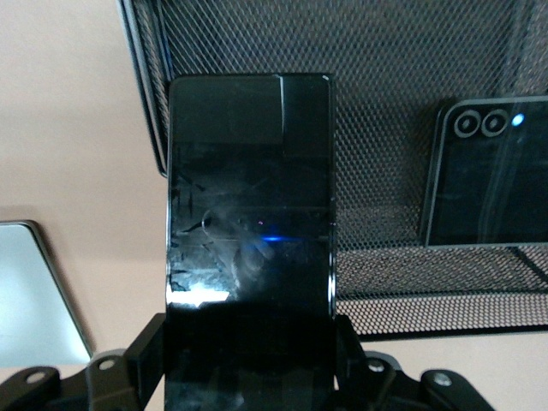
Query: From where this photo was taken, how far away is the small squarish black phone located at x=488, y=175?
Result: From the look of it, the small squarish black phone located at x=488, y=175 is 17.3 cm from the camera.
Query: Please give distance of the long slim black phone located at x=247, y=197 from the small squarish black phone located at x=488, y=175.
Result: The distance of the long slim black phone located at x=247, y=197 from the small squarish black phone located at x=488, y=175 is about 12.9 cm.
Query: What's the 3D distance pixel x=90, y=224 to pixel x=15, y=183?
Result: Pixel x=90, y=224 and pixel x=15, y=183 sit about 8.0 cm from each other.
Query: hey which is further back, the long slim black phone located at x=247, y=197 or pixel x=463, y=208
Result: Measured from the camera, the farther of the long slim black phone located at x=247, y=197 and pixel x=463, y=208 is pixel x=463, y=208.
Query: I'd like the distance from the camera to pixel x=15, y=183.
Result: From the viewpoint of this photo, pixel x=15, y=183 is 33.1 cm away.
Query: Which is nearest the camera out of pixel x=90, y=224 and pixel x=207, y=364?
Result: Weighing pixel x=90, y=224 against pixel x=207, y=364 for camera distance, the nearer is pixel x=207, y=364.
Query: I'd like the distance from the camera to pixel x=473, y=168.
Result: The z-distance from the camera to pixel x=473, y=168 is 17.2 cm.
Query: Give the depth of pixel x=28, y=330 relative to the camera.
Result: The range from the camera to pixel x=28, y=330 is 41.6 cm.
